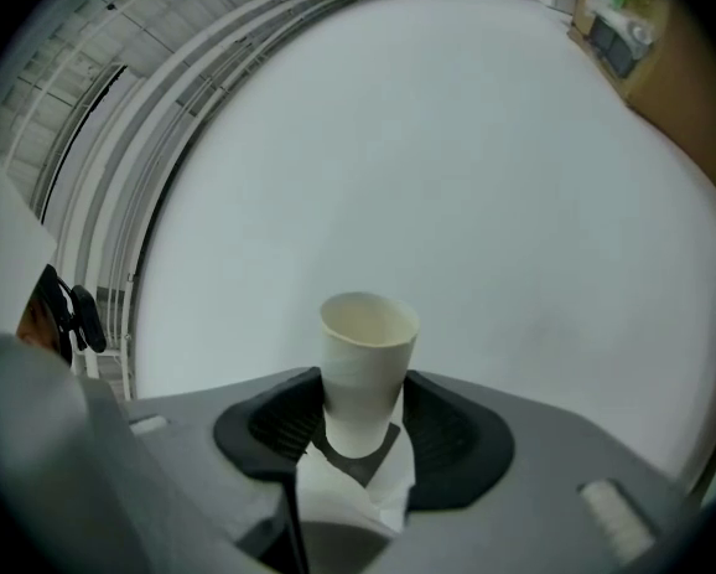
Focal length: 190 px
Q1. The point at x=436, y=241 from the tube at pixel x=366, y=358, distance?
A1. 17.6 cm

Q2. what depth is the tube at pixel x=366, y=358 at
A2. 8.1 cm

Q3. Camera distance of the point at x=356, y=160?
A3. 26.7 cm

Q4. Is the point at x=436, y=241 more in the foreground than the point at x=276, y=109?
A4. yep

Q5. i need the depth for the point at x=403, y=294
A5. 21.1 cm

Q6. Determine whether the point at x=393, y=218 is positioned at a distance of less than 10 cm from the camera.
A6. nope

Q7. Let me know the depth of the point at x=431, y=134.
A7. 22.4 cm

Q8. The point at x=368, y=218 closer than 20 cm to the lens?
A8. nope

